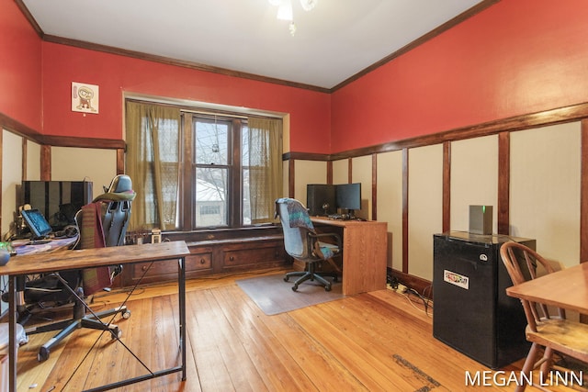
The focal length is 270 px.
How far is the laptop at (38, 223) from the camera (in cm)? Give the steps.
Edges: (28, 209), (46, 237)
True size ≈ 29.9 cm
Size in the image = √((46 − 28)² + (237 − 209)²) = 33 px
Depth = focal length × true size ÷ size in the image = 270 × 29.9 ÷ 33 = 244.6 cm
